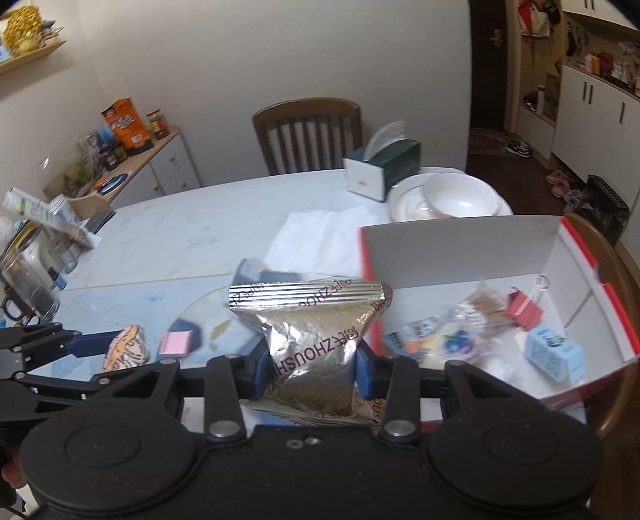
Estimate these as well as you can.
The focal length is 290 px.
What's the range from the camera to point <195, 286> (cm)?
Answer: Maybe 45.6 cm.
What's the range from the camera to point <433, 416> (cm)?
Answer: Maybe 26.0 cm.
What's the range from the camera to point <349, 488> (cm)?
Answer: Maybe 4.1 cm.
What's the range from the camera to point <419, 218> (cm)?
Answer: Maybe 42.6 cm.
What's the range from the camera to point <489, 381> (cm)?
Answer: Maybe 7.5 cm.
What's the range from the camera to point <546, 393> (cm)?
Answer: Maybe 24.1 cm.
